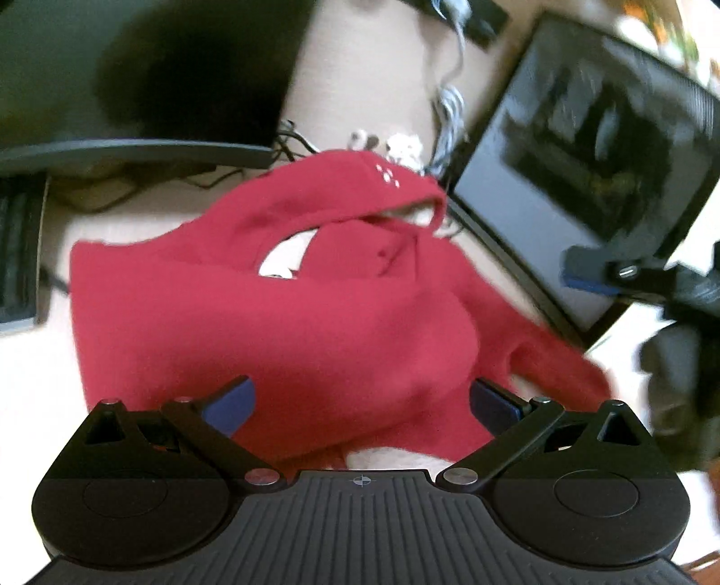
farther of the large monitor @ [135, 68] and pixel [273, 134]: Pixel [273, 134]
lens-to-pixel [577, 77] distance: 12.3 inches
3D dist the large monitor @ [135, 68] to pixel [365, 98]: 14.1 inches
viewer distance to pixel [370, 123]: 17.7 inches
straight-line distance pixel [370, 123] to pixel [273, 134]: 11.9 inches
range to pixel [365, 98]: 16.3 inches
